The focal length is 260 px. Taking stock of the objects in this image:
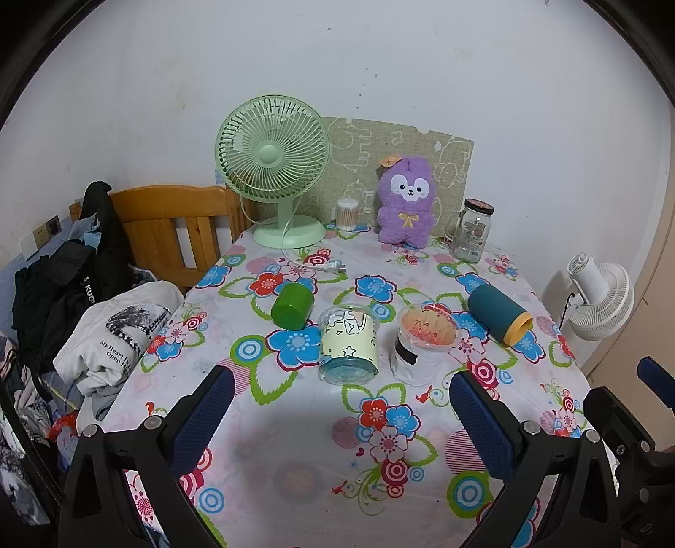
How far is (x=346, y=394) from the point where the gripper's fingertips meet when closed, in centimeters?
17.5

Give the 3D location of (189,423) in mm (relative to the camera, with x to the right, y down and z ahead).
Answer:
(-50, 43, 68)

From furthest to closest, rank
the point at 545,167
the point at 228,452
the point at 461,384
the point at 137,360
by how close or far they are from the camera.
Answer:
the point at 545,167 → the point at 137,360 → the point at 228,452 → the point at 461,384

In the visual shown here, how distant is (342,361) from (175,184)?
0.76 meters

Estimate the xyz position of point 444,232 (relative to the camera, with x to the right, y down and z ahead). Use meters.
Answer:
(0.296, -0.177, 0.678)

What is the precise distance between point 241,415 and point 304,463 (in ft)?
0.29

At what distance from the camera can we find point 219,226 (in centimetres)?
71.2

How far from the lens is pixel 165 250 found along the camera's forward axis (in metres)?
0.75

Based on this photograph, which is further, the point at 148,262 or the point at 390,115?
the point at 148,262

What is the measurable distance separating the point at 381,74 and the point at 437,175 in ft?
0.99

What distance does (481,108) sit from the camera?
18.07 inches

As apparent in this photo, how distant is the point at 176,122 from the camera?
0.52 metres

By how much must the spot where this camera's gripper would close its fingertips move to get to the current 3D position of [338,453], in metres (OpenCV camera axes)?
(-0.001, 0.125, 0.096)

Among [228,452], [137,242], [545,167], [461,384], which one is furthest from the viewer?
[137,242]

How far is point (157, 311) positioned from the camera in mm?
518

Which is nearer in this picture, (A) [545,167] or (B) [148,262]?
(A) [545,167]

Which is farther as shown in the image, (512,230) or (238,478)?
(512,230)

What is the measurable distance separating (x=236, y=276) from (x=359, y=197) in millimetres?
380

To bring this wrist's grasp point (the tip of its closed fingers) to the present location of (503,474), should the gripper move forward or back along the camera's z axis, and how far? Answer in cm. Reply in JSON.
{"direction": "back", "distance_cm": 7.5}

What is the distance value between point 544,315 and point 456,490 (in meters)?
0.42

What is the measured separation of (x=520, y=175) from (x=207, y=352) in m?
0.84

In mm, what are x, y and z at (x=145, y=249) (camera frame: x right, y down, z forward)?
(-717, -167, 747)

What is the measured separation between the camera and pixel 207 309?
38.5 centimetres

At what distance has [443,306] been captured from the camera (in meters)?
0.42

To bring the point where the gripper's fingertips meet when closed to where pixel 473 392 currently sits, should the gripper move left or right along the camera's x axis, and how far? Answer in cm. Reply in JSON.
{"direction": "right", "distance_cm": 5.4}

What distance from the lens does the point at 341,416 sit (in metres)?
0.26

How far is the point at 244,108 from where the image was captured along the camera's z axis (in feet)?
1.15
